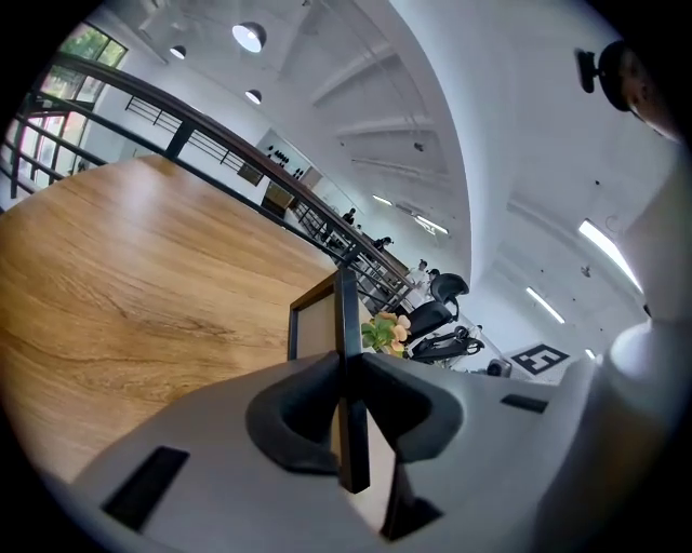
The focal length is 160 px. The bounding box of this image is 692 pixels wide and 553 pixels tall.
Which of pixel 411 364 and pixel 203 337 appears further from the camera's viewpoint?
pixel 203 337

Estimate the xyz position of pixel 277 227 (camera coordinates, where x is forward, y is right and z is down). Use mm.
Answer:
(712, -324, -224)

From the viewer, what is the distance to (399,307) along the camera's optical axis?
2.318 metres

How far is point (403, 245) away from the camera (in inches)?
217.59

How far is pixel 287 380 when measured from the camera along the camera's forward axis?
6.5cm

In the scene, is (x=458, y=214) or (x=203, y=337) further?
(x=458, y=214)

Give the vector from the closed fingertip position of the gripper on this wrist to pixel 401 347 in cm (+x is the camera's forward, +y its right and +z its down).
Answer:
(18.7, 10.0, 9.0)

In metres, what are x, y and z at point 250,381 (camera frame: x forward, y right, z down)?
(0.060, -0.044, 0.049)

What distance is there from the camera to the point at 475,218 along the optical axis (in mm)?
1849

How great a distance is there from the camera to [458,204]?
1.725 metres

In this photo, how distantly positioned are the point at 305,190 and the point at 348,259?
0.637 metres

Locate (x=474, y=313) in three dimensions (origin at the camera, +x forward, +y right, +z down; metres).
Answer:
(4.152, 3.878, 1.184)

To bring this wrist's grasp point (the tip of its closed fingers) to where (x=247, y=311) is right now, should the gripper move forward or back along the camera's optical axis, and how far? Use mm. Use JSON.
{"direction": "forward", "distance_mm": 134}

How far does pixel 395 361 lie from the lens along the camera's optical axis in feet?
0.282

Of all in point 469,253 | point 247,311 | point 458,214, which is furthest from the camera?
point 469,253

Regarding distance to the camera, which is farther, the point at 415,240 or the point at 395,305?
the point at 415,240

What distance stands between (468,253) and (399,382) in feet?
11.171

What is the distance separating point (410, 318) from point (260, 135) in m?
6.279

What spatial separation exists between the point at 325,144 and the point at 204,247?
6.249 m

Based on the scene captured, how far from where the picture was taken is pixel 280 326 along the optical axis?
27.7 centimetres

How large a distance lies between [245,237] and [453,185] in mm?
2064

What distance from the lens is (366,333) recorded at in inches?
12.57

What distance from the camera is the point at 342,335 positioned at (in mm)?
106

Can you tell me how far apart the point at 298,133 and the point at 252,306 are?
20.223 ft

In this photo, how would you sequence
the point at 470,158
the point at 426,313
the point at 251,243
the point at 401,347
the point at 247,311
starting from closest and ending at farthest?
1. the point at 247,311
2. the point at 401,347
3. the point at 251,243
4. the point at 426,313
5. the point at 470,158

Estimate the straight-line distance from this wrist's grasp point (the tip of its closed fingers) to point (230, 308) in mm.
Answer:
222

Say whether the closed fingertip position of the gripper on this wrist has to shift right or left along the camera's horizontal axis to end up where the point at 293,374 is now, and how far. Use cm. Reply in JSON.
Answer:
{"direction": "left", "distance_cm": 3.4}
